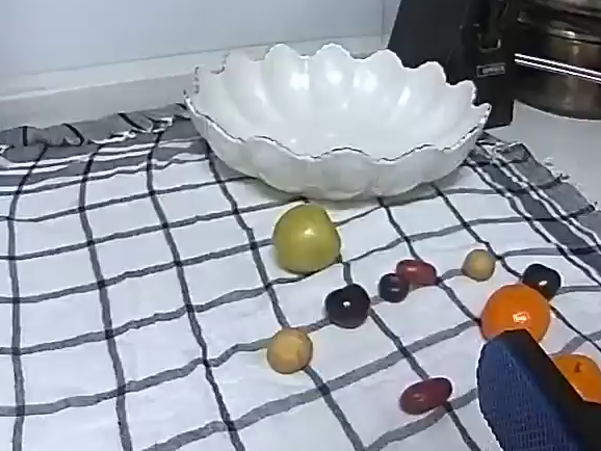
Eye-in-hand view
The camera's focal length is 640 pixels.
Width across the apple located at (306, 238), please. Give it in centimeters. Round it. Just the number.

5

Please tell me the depth of the apple located at (306, 238) as seen from the camera. Give it in centimeters. Round it. Just the number.

43

How far are the apple located at (306, 238) and the orange located at (516, 311) from each other (centimeters)? Round it. Just the number.

15

